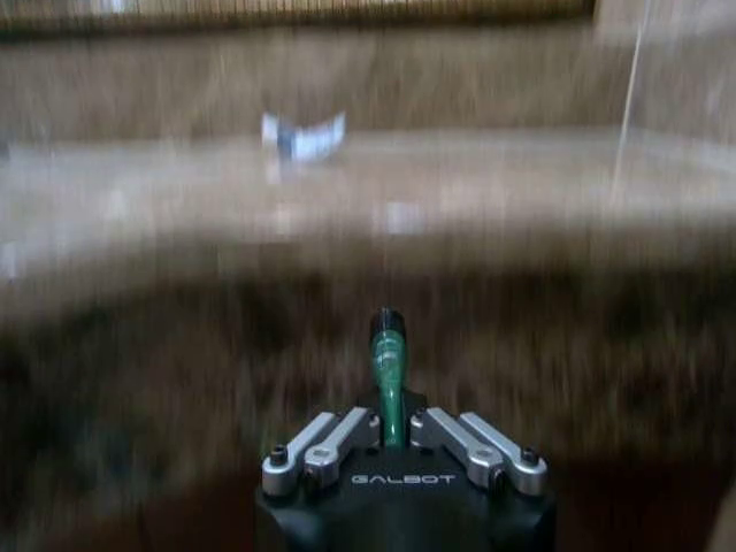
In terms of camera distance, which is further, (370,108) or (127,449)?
(370,108)

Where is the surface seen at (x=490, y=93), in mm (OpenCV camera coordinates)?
(201, -240, 627)

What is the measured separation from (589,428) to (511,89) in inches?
16.97

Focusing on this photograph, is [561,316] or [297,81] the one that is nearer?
[561,316]

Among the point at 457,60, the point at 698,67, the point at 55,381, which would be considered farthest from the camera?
the point at 457,60

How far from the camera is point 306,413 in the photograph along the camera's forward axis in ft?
1.25

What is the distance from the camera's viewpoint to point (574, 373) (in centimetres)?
36.5

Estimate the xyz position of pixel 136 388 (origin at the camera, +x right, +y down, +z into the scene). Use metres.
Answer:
(-0.202, 0.067, 0.319)

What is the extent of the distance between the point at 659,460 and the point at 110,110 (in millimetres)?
884

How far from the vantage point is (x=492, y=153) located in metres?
0.51

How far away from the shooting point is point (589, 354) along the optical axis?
359mm

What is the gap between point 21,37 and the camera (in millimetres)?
615

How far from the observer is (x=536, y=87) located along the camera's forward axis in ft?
2.04

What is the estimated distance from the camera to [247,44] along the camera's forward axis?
2.020ft

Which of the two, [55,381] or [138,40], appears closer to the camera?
[55,381]

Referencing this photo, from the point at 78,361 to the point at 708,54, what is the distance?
2.459 feet

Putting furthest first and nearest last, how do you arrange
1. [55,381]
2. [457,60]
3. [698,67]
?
[457,60]
[698,67]
[55,381]

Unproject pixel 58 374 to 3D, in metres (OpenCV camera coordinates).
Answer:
(-0.258, 0.056, 0.306)

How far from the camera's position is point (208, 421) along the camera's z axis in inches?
14.13

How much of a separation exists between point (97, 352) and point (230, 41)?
455 mm

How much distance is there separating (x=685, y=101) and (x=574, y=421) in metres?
0.39

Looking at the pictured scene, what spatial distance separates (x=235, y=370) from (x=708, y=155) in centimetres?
58.0

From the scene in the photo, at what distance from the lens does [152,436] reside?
33.5 cm
